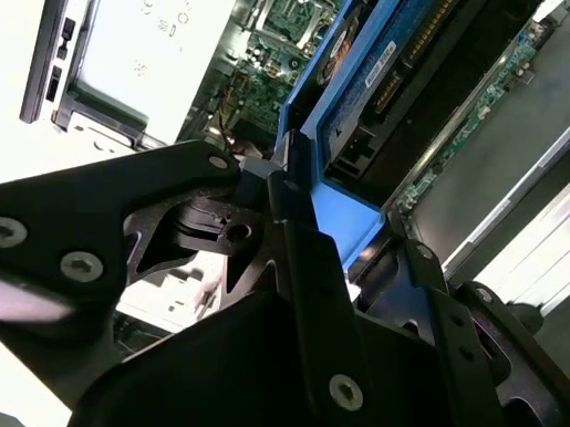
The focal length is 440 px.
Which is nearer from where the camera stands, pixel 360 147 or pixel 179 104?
pixel 360 147

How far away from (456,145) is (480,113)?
0.131 feet

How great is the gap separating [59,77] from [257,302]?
0.917 ft

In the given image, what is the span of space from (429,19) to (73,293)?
106mm

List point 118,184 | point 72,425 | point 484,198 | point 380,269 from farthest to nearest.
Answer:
1. point 484,198
2. point 380,269
3. point 118,184
4. point 72,425

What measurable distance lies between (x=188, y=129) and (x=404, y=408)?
0.346 meters

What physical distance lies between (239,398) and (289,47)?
0.396 metres

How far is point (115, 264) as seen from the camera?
2.84 inches

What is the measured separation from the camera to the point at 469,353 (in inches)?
3.46

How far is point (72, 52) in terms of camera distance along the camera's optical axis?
0.941 feet

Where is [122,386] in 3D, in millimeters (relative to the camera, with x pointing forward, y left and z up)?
(60, 22, -24)

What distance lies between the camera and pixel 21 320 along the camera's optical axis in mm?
66

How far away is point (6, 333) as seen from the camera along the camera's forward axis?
0.217 feet

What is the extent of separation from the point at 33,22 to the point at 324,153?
0.234 metres

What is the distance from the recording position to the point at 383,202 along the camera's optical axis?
0.452ft

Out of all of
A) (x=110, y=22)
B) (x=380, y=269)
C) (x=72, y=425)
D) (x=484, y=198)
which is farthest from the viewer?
(x=484, y=198)

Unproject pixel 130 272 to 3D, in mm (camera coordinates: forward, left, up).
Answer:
(93, 32, -12)

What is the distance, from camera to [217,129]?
17.52 inches

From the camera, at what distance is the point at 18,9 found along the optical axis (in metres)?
0.272

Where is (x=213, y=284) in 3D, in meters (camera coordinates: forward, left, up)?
(0.594, 0.096, -0.096)

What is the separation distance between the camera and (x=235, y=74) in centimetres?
43.3

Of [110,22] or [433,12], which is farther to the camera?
[110,22]

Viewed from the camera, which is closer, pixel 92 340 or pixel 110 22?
pixel 92 340
